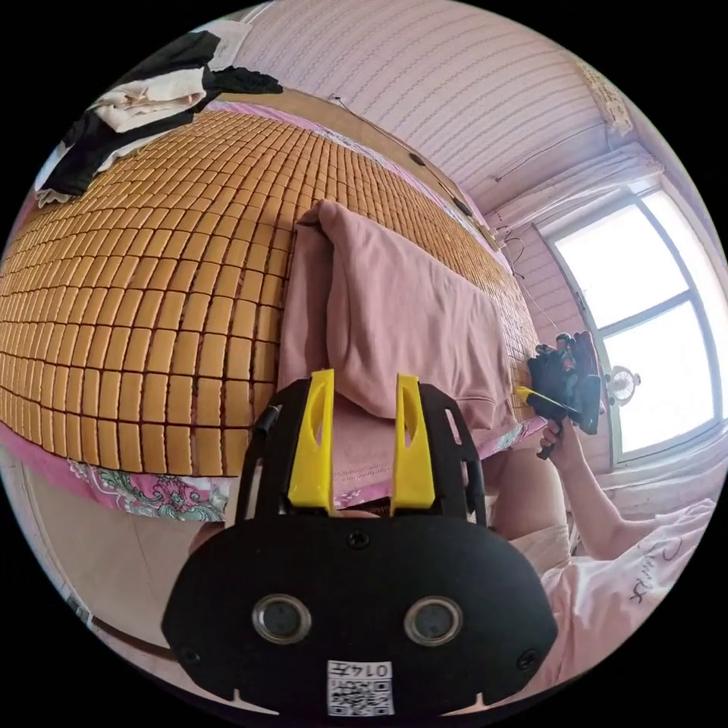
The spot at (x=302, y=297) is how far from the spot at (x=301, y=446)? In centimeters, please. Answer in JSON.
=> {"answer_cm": 16.9}
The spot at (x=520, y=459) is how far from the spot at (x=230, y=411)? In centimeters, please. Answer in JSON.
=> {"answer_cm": 62.2}
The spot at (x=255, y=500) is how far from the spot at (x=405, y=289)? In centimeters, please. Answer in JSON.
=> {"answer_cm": 25.8}
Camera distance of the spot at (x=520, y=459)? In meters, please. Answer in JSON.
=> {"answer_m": 0.446}
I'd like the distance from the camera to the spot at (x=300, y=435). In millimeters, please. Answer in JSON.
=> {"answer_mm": 79}
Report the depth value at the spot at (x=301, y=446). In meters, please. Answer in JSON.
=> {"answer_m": 0.075}
